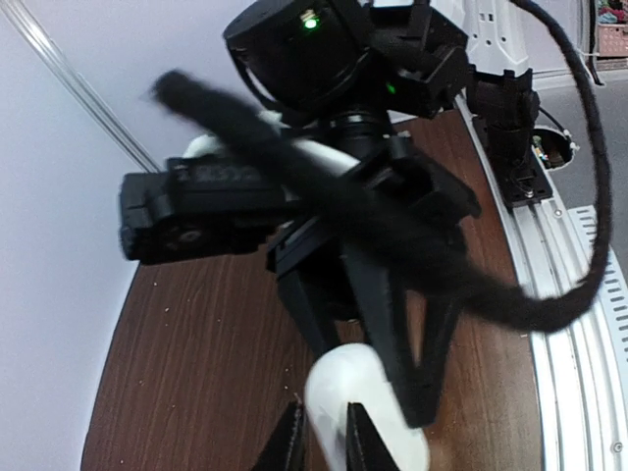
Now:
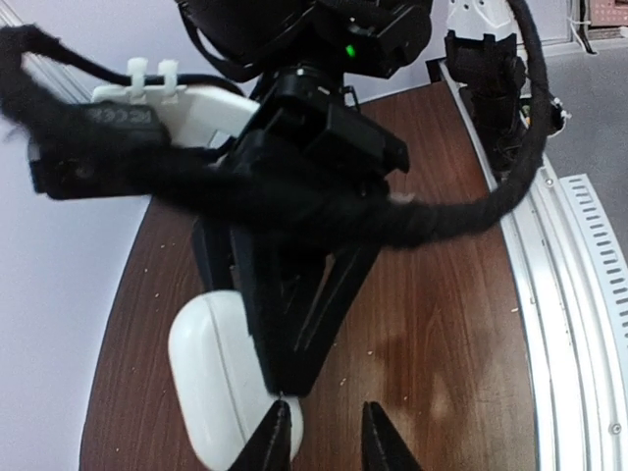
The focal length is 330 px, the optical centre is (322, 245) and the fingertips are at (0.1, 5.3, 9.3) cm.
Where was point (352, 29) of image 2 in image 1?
[401, 73]
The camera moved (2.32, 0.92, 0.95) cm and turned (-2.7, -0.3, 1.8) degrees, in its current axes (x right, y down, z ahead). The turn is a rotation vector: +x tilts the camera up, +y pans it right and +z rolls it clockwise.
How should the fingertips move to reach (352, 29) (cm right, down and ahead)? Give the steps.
Match in image 1: (401, 73)
Lens distortion: too large to triangulate
Depth by eye ≈ 16.9 cm
Right of the camera ≈ 1.8 cm
Down from the camera ≈ -12.9 cm
From the fingertips = (right, down, depth) - fingertips = (1.8, -12.9, 16.9) - (0.1, 5.3, 9.3) = (1.7, -18.2, 7.6) cm
If I closed now, would that point be between the fingertips? no
